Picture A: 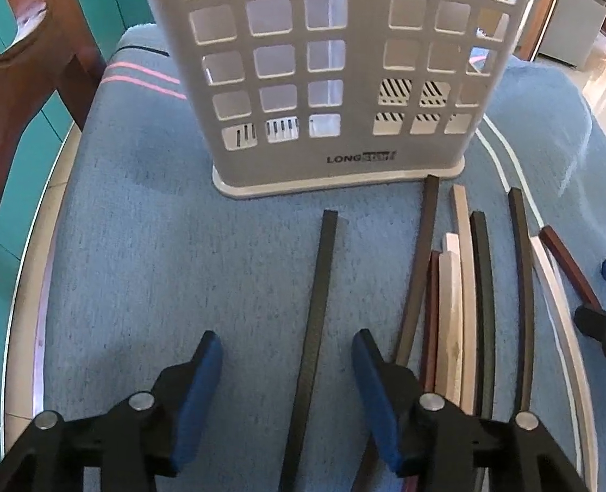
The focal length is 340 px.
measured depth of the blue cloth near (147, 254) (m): 0.135
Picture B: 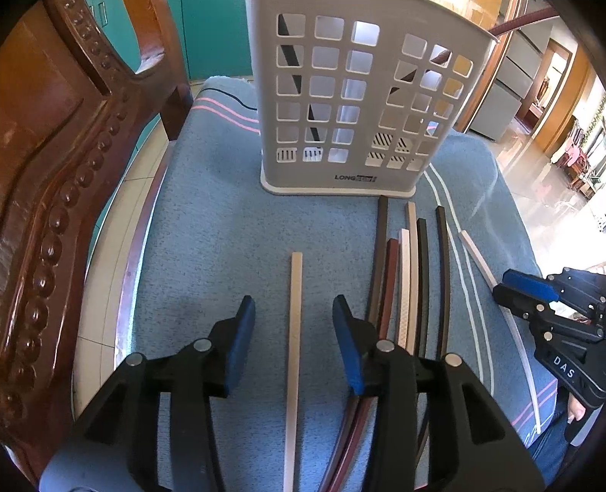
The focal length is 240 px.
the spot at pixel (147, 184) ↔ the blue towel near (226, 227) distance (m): 1.010
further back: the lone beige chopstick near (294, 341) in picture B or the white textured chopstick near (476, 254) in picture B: white textured chopstick
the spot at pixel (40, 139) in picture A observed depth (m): 0.776
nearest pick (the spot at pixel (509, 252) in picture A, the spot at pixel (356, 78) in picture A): spot at pixel (356, 78) in picture A
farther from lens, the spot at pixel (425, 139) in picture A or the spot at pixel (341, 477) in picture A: spot at pixel (425, 139) in picture A
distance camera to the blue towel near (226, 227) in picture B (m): 0.149
